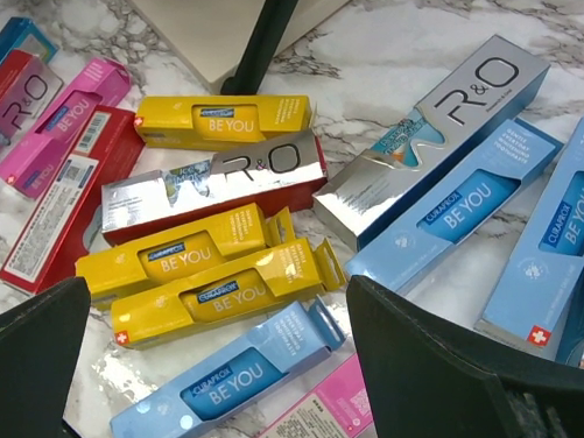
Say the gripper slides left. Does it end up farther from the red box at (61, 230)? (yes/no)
No.

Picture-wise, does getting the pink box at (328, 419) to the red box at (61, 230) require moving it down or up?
Up.

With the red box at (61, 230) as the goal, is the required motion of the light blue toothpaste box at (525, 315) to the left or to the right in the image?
Left.

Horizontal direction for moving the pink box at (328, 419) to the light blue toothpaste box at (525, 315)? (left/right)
Right.

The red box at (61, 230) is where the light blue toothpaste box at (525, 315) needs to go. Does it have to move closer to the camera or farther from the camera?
Farther.

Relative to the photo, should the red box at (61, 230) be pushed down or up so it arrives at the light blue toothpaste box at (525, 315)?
Down.

